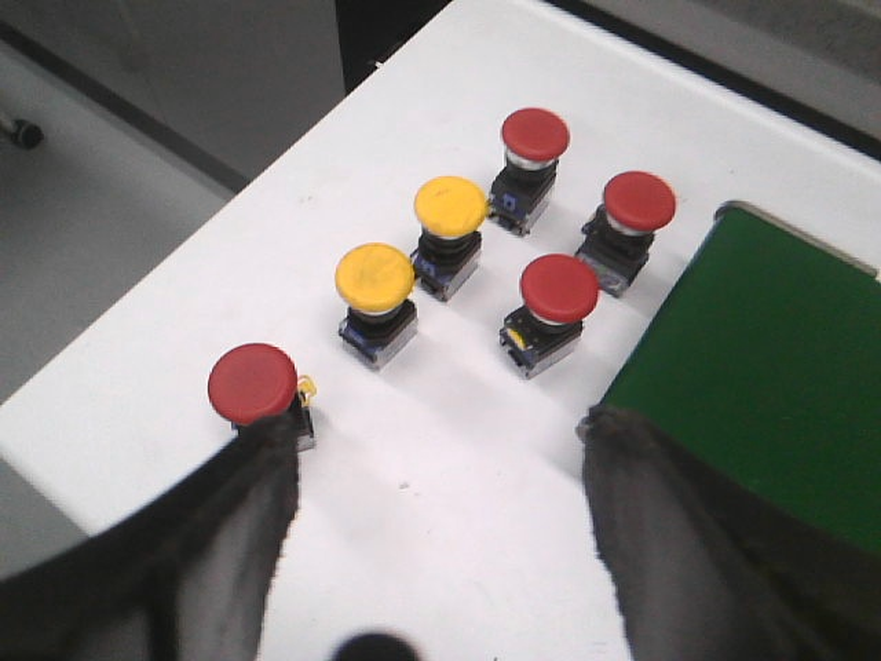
(1) In a left-right mirrored copy of the photo, which side of the yellow button located at (375, 274) is the red button located at (558, 285) on, right or left?
Solution: Left
(2) For a viewer looking at a mirror reflection of this photo, which item sits on the left-hand side, the red button located at (558, 285) or the yellow button located at (375, 274)?
Solution: The red button
